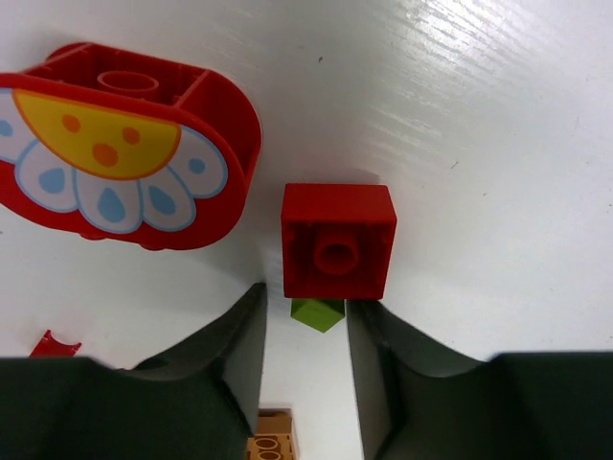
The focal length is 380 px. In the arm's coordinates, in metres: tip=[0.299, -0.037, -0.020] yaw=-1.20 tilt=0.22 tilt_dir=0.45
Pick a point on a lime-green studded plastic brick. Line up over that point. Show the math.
Lime-green studded plastic brick: pixel (320, 315)
Going straight down, the gripper lands at: (306, 289)
Error right in the picture ≈ 0.006 m
Error up in the picture ≈ -0.002 m
Picture right, in the arm's axes = (cos(yaw), sin(yaw)) = (cos(-1.20), sin(-1.20)) = (0.362, -0.932)
Picture up, in the arm's axes = (-sin(yaw), cos(yaw)) = (0.932, 0.362)
Move = error right × picture right + error up × picture up = 0.006 × (0.362, -0.932) + (-0.002) × (0.932, 0.362) = (0.000, -0.006) m
New position = tip + move = (0.299, -0.037) + (0.000, -0.006) = (0.299, -0.043) m
Length of the move = √(0.000² + (-0.006)²) = 0.006 m
Lined up to begin with (within 0.02 m)? 0.006 < 0.02, so yes
